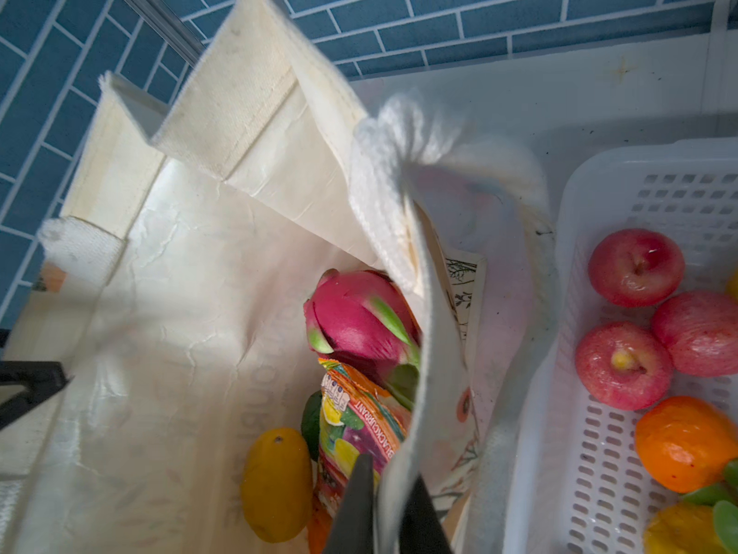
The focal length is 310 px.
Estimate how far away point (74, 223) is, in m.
0.182
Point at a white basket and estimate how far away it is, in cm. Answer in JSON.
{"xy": [722, 193], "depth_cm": 22.2}
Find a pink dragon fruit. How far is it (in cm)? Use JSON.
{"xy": [362, 329], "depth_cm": 22.4}
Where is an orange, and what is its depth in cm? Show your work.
Position in the image: (688, 439)
Opposite edges: (653, 477), (719, 411)
Size in pixels = sqrt((719 - 653)**2 + (477 - 411)**2) = 93 px
Real size ~ 6.1 cm
Depth = focal length * real size / size in pixels = 310 * 6.1 / 93 = 20.3 cm
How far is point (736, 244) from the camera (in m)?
0.248
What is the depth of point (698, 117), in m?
0.311
